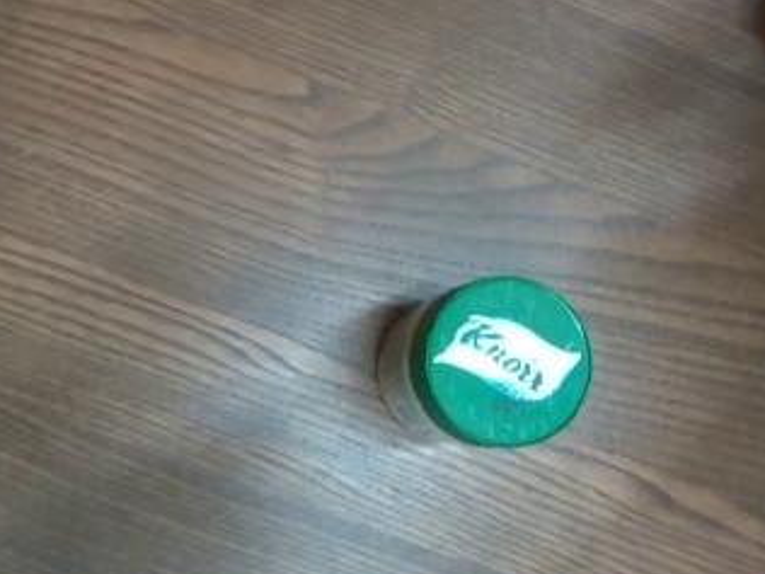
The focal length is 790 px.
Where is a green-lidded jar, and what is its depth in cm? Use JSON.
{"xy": [485, 369], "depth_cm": 29.4}
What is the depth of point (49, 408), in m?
0.361
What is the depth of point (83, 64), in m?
0.374
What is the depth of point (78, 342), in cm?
36.5
